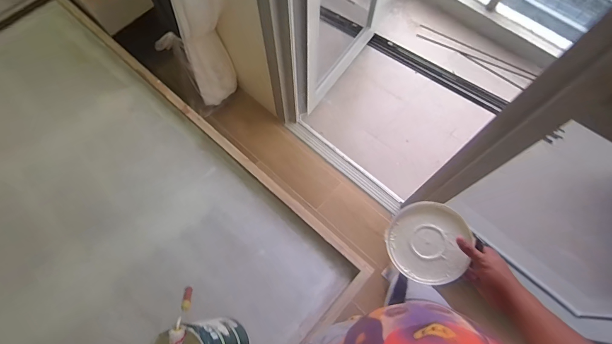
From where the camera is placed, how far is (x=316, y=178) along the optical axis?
5.525ft

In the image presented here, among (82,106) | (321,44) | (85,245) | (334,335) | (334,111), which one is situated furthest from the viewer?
(321,44)

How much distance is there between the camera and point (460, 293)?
4.366ft

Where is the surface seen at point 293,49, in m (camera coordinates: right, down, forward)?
(-0.049, -0.502, 1.293)

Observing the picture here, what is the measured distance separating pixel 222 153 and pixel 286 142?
49.8 cm

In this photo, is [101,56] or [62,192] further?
[101,56]

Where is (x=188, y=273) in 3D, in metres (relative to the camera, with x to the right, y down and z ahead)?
(-0.419, 0.361, 1.122)

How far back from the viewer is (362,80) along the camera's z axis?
1.996 m

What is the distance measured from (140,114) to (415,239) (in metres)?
1.246

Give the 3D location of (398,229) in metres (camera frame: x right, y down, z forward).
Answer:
(0.212, 0.132, 0.723)

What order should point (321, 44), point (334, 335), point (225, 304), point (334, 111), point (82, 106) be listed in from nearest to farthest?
point (334, 335), point (225, 304), point (82, 106), point (334, 111), point (321, 44)

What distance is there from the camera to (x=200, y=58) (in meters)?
1.543

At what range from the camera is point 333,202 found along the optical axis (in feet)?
5.421

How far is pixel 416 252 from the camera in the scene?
0.694 meters

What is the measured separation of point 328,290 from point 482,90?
1.708 m

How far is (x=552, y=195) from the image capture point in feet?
5.862

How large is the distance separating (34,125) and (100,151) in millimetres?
307

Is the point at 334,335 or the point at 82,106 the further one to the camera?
the point at 82,106

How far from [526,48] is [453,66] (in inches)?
16.46

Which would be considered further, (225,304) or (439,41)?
(439,41)

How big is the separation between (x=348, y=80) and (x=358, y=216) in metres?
0.887

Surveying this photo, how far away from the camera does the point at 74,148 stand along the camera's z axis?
1328mm

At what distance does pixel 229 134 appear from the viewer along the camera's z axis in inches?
67.81
